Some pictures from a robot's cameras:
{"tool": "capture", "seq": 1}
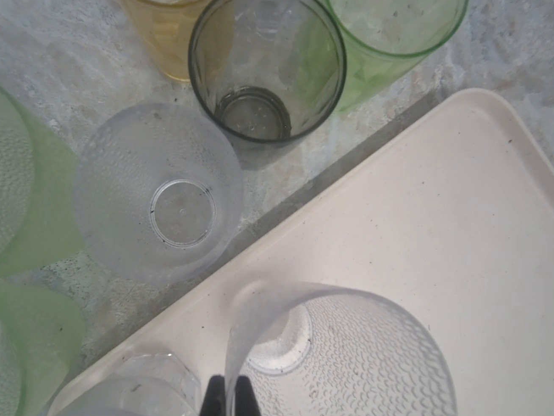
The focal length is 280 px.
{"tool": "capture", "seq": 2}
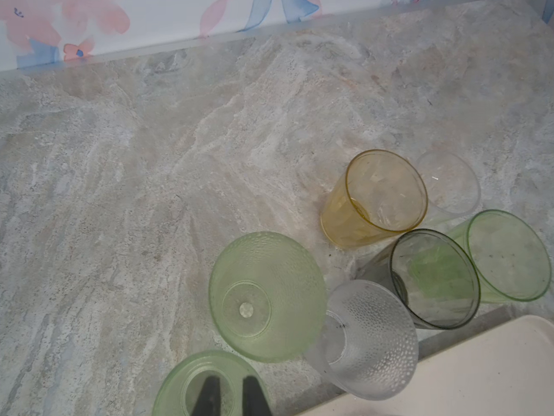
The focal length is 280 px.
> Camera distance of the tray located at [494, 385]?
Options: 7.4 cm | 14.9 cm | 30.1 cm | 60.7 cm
30.1 cm
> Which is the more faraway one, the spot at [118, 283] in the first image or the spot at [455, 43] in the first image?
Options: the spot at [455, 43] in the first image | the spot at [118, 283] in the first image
the spot at [455, 43] in the first image
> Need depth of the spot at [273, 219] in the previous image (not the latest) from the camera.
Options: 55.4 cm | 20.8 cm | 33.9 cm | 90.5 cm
20.8 cm
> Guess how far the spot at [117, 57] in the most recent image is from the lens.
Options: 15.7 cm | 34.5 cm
34.5 cm
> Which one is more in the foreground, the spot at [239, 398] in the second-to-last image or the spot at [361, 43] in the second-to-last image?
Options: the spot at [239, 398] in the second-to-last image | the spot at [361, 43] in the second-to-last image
the spot at [239, 398] in the second-to-last image
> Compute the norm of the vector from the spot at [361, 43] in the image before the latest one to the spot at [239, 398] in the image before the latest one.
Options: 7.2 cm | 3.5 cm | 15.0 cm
15.0 cm
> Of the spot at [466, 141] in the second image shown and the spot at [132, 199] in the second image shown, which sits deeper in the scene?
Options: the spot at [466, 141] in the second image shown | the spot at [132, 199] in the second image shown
the spot at [466, 141] in the second image shown
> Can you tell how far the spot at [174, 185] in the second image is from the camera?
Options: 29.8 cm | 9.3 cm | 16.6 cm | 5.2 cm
29.8 cm
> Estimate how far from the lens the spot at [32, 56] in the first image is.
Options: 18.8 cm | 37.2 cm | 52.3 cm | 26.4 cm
18.8 cm
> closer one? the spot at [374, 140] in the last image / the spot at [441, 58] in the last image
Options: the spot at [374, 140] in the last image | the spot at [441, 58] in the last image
the spot at [374, 140] in the last image
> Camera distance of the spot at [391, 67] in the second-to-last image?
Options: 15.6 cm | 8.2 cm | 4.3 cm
15.6 cm
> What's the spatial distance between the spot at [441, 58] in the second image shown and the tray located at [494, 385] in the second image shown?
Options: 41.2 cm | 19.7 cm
41.2 cm
